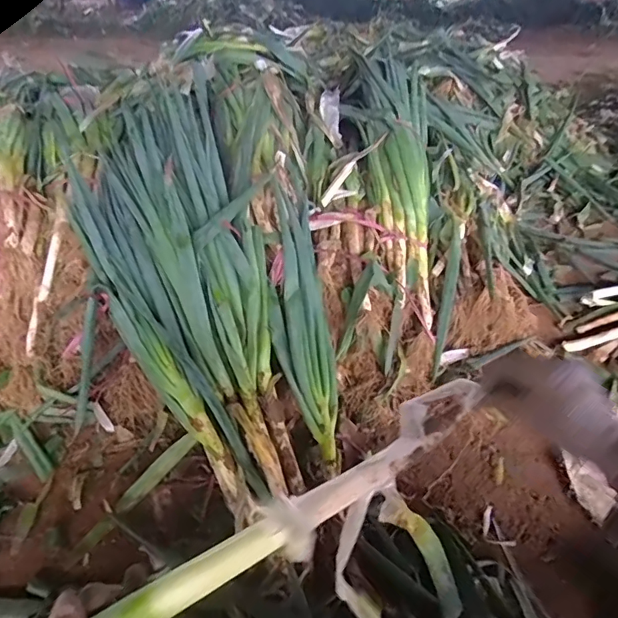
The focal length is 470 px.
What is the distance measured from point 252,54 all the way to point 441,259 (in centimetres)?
81.1

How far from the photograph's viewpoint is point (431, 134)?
1399 mm

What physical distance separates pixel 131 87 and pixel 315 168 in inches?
24.26

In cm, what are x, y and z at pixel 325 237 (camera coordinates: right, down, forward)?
(4.0, -16.7, 110.2)

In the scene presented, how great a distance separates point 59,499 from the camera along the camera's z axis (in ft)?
2.743

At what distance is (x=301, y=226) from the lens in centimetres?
105.1

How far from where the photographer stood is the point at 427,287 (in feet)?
3.854

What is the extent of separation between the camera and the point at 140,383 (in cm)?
96.3

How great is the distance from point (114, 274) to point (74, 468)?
37.2 centimetres

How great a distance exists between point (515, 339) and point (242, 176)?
77.9 centimetres

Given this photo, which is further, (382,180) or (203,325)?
(382,180)

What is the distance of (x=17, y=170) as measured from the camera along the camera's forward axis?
1.075m

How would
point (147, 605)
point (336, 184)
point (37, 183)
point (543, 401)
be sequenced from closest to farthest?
1. point (147, 605)
2. point (543, 401)
3. point (37, 183)
4. point (336, 184)

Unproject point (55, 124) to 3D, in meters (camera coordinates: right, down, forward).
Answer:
(-0.650, -0.473, 1.215)

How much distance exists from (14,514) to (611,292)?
5.294 ft

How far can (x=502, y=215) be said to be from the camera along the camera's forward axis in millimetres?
1723

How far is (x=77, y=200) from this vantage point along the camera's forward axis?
39.24 inches

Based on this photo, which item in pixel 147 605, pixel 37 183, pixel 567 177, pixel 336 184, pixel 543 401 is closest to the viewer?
pixel 147 605

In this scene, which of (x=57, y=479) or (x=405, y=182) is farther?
(x=405, y=182)

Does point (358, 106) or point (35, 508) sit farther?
point (358, 106)

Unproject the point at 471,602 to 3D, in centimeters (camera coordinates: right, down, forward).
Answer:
(24.6, 44.3, 71.5)

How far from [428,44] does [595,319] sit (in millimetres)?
1398

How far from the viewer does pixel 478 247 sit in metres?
1.290
